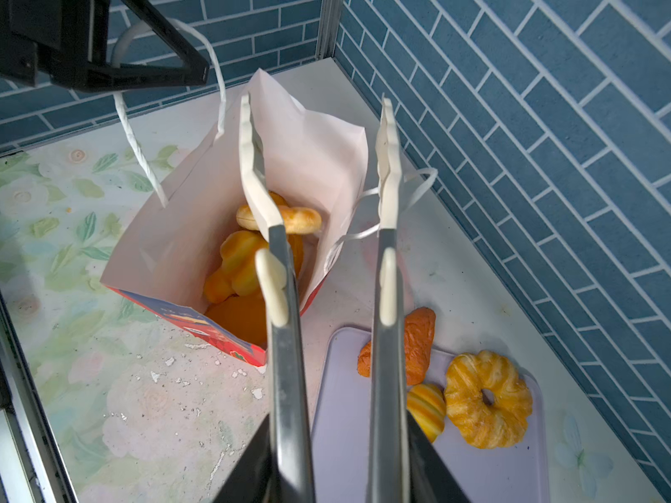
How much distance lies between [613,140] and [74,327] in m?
0.751

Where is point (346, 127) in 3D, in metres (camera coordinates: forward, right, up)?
(0.245, 0.009, 0.097)

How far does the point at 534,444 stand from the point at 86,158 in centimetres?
87.5

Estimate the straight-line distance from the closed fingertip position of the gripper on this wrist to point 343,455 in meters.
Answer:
0.374

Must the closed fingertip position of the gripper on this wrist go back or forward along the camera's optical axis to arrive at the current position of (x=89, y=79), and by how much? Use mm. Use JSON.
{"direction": "forward", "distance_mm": 57}

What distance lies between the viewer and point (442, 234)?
57.9 cm

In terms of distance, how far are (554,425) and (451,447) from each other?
206 mm

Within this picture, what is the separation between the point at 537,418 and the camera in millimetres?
475

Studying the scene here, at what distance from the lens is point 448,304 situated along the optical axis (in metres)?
0.524

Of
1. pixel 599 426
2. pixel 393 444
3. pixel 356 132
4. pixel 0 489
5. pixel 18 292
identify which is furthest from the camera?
pixel 599 426

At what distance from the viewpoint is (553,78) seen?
389mm

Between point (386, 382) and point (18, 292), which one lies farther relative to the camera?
point (18, 292)

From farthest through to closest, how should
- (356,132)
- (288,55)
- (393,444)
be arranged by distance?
(288,55), (356,132), (393,444)

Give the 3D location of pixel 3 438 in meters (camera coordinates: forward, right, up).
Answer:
(0.334, -0.406, -0.212)

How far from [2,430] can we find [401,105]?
796 mm

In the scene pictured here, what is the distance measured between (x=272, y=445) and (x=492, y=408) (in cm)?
50.0

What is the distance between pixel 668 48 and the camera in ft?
0.991

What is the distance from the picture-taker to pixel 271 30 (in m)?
0.625

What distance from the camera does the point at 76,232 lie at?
438mm

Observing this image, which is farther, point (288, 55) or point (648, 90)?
point (288, 55)

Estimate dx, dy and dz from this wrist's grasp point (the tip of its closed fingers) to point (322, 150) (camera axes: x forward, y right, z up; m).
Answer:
(0.180, -0.011, 0.143)

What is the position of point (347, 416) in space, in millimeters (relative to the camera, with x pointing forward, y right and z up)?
(415, 18, -231)

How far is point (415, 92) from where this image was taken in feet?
1.902

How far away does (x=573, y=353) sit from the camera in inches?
20.69

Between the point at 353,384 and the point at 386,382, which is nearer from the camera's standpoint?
the point at 386,382

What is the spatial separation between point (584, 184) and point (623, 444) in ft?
1.550

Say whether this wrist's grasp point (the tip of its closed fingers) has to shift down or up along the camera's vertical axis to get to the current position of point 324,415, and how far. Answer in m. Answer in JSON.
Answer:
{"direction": "down", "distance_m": 0.173}
